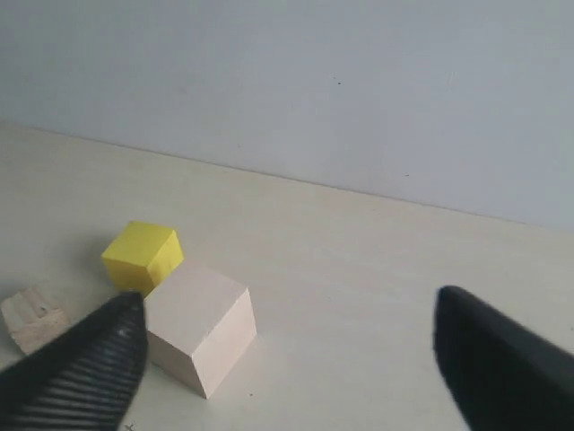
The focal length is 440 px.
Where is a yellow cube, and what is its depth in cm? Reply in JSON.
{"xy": [144, 253], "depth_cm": 48.1}
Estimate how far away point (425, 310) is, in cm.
47.6
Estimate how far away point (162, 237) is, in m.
0.50
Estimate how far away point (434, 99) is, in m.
0.51
